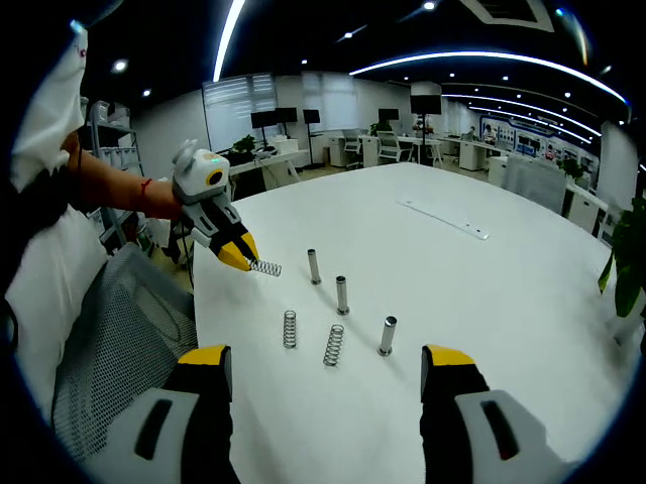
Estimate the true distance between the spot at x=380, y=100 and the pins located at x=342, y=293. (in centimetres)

653.6

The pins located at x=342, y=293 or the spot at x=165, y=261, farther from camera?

spot at x=165, y=261

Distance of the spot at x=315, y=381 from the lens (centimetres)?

20.0

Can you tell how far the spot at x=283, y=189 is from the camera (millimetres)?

862

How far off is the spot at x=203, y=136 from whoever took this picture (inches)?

136.3

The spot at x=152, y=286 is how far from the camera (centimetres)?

26.7

